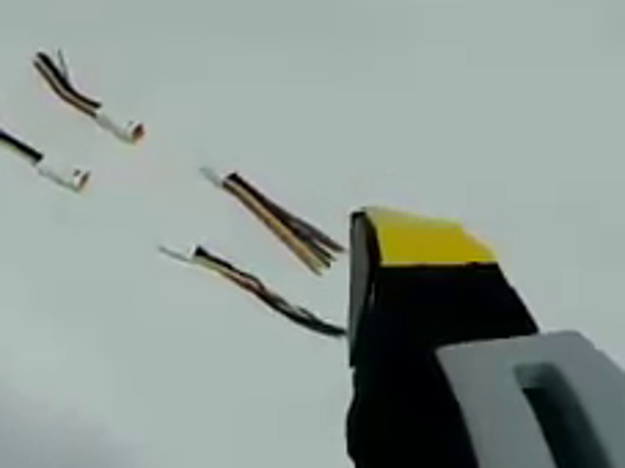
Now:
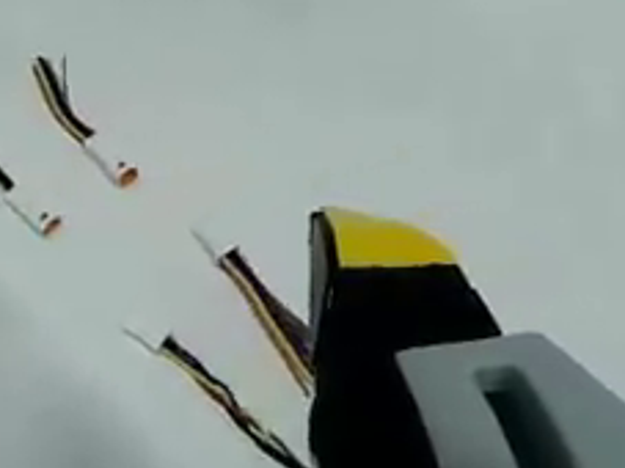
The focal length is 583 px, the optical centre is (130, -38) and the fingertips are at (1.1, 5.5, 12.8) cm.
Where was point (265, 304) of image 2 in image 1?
[273, 214]
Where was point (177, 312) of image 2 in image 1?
[201, 228]
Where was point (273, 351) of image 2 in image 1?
[287, 249]
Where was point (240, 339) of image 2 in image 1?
[258, 242]
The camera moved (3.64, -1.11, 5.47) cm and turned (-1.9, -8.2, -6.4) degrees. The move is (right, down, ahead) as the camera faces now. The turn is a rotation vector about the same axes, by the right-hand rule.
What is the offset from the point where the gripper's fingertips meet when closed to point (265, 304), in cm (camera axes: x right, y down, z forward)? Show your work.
Same point in image 1: (273, 214)
Lens distortion: too large to triangulate
Estimated depth: about 18.4 cm
Right of the camera: about 5.0 cm
Down from the camera: about 12.6 cm
Offset = (right, down, depth) - fingertips = (5.0, 12.6, 18.4) - (1.1, 5.5, 12.8) = (3.9, 7.1, 5.6) cm
Between the fingers? no
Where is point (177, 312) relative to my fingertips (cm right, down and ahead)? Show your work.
Same point in image 1: (201, 228)
Lens distortion: too large to triangulate
Estimated depth: about 18.6 cm
Right of the camera: about 1.7 cm
Down from the camera: about 12.9 cm
Offset = (right, down, depth) - fingertips = (1.7, 12.9, 18.6) - (1.1, 5.5, 12.8) = (0.6, 7.4, 5.8) cm
Between the fingers? no
